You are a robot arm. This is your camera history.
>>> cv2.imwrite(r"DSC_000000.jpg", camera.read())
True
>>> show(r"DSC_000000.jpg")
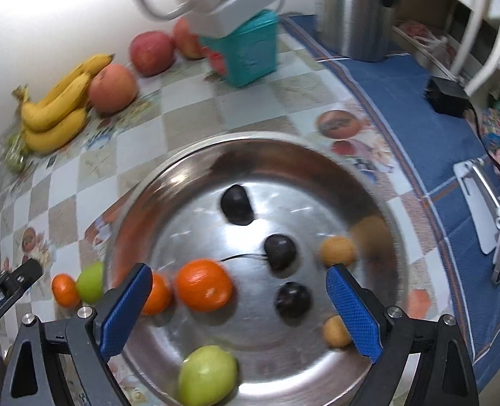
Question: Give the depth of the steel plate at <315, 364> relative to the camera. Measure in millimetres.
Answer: approx. 136 millimetres

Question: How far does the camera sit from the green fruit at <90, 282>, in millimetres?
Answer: approx. 146 millimetres

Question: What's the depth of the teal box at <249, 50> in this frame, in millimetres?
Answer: approx. 200 millimetres

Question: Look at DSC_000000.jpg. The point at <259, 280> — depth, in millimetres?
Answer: approx. 169 millimetres

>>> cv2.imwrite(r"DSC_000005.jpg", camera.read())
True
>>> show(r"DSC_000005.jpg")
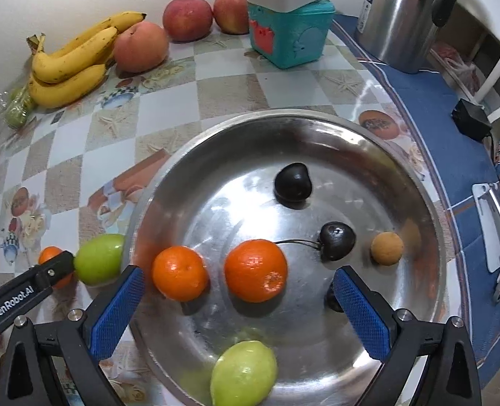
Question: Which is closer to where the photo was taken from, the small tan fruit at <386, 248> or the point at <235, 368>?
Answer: the point at <235, 368>

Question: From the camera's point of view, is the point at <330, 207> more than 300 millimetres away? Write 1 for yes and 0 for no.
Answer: 0

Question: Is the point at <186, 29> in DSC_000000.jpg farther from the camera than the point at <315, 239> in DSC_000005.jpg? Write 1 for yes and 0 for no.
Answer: 1

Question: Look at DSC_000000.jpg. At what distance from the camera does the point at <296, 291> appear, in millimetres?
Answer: approx. 143 millimetres

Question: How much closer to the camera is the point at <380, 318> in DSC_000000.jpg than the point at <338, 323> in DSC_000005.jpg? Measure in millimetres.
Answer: 75 millimetres

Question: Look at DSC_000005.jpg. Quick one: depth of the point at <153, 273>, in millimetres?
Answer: approx. 128 millimetres

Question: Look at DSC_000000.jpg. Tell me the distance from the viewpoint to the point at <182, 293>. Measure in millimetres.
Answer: approx. 140 millimetres

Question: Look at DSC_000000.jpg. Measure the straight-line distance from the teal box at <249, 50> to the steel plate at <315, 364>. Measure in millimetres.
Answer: approx. 300 millimetres

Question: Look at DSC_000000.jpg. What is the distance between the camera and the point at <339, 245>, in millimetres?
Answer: approx. 154 millimetres

